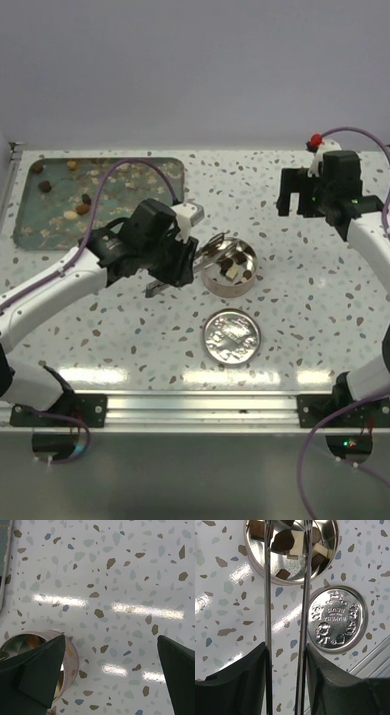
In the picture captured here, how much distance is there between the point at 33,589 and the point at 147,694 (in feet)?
1.038

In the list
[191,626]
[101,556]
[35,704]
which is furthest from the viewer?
[101,556]

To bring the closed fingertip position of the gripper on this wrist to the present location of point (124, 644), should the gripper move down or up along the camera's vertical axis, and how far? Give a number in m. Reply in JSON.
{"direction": "down", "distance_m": 0.032}

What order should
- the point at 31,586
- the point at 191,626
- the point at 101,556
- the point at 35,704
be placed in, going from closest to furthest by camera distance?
the point at 35,704 < the point at 191,626 < the point at 101,556 < the point at 31,586

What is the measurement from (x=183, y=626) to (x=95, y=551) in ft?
0.732

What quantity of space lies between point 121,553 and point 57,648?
0.248 m

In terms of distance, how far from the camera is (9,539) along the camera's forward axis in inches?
14.08

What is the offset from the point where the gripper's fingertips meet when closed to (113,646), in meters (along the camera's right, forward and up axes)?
(0.018, 0.163, -0.037)

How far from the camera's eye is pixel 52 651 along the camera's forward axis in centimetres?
12.1

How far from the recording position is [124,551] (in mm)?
310

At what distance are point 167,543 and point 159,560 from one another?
0.114 ft

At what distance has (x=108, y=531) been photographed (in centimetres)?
31.8

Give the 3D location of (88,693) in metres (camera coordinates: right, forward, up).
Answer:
(-0.018, 0.321, -0.152)

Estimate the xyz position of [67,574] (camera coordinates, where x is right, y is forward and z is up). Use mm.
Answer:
(-61, 336, 89)

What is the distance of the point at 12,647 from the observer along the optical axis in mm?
316

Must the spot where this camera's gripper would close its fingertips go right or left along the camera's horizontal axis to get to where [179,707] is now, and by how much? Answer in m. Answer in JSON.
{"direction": "right", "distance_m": 0.039}

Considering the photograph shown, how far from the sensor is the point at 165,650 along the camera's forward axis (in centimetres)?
12.2

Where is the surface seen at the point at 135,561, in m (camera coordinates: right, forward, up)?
(0.073, 0.305, 0.108)

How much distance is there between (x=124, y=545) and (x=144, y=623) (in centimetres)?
15.6

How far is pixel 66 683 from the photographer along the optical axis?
0.284m

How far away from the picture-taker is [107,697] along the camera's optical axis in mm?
312

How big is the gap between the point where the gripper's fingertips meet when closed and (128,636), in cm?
16.4

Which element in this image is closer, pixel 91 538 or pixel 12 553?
pixel 91 538

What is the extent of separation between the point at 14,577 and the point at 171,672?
367mm

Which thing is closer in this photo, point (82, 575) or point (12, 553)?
point (82, 575)

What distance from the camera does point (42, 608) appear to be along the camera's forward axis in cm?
34.7

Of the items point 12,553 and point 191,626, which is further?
point 12,553
